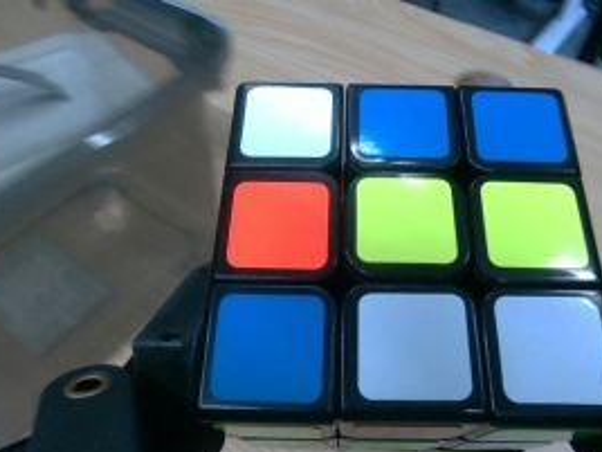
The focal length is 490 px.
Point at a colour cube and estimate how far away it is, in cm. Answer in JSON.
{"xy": [407, 331], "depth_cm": 7.2}
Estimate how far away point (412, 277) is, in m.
0.076
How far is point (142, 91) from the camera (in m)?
0.394
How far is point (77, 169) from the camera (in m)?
0.341
